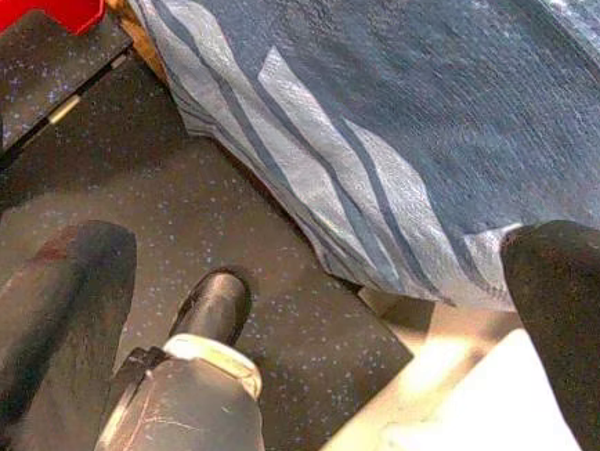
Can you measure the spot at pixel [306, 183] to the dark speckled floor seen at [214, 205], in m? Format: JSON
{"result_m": 0.275}
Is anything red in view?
Yes, there is something red in the top left corner.
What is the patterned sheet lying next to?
The patterned sheet is next to a dark mat-like surface with light specks.
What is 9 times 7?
9 times 7 is 63.
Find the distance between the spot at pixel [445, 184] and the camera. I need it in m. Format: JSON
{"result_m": 0.252}
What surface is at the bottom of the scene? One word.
Floor
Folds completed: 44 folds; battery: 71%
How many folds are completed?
44 folds
